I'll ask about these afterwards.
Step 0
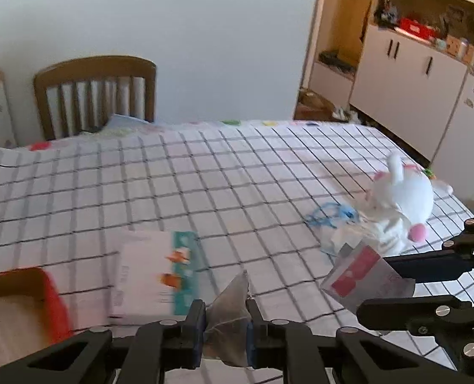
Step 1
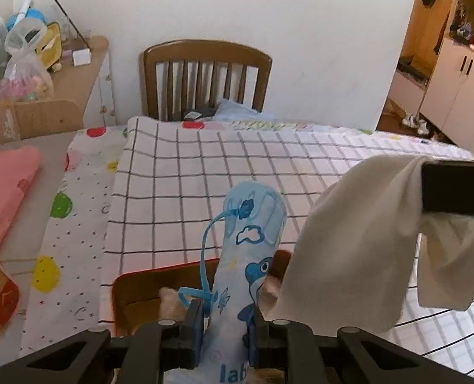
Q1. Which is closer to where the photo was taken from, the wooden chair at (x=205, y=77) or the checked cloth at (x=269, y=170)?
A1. the checked cloth

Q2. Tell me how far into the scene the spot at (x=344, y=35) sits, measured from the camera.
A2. Somewhere near 1.184 metres.

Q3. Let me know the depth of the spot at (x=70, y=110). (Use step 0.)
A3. Around 1.054 metres.

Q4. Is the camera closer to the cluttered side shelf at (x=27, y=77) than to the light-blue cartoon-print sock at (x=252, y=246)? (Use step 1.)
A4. nope

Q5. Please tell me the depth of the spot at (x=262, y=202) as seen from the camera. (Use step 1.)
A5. Approximately 0.152 metres.

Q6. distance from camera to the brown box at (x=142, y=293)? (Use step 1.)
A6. Maybe 0.291 metres.

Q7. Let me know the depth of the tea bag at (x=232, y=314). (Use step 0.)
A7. The tea bag at (x=232, y=314) sits about 0.119 metres away.

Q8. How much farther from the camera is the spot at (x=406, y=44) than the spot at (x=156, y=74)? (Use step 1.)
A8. by 1.604 metres

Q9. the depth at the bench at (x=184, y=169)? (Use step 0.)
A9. It's about 0.493 metres away.

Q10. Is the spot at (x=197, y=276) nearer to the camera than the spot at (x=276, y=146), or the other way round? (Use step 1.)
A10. The spot at (x=197, y=276) is nearer the lens.

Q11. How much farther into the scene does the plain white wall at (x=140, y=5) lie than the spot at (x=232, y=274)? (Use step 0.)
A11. Estimated 0.625 metres.

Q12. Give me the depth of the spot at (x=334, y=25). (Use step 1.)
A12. Looks like 1.148 metres.

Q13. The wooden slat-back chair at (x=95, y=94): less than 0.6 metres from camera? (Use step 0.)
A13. nope

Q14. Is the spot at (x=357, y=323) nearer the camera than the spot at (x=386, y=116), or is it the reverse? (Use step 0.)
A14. The spot at (x=357, y=323) sits closer.

